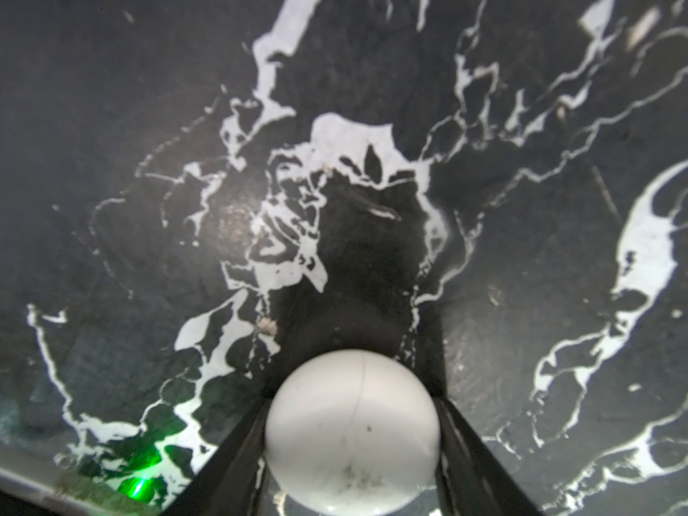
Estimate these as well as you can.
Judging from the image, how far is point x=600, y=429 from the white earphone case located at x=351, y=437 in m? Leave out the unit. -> 0.081
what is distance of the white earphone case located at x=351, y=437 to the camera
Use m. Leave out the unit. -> 0.073
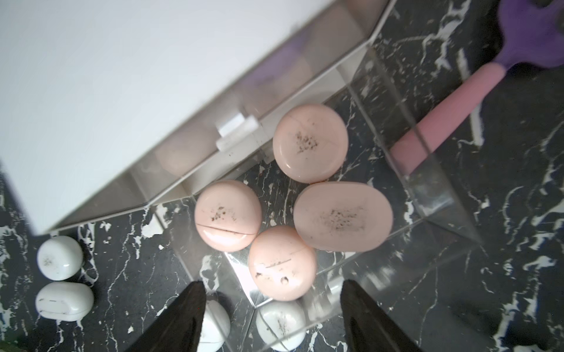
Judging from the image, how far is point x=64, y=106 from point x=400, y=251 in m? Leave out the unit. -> 0.246
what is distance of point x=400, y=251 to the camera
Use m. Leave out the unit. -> 0.190
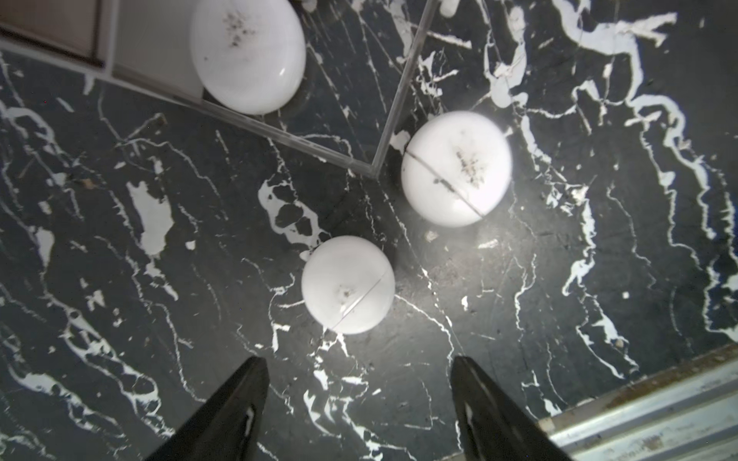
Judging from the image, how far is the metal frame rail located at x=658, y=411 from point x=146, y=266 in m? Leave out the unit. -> 0.322
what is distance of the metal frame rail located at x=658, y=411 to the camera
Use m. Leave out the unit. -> 0.156
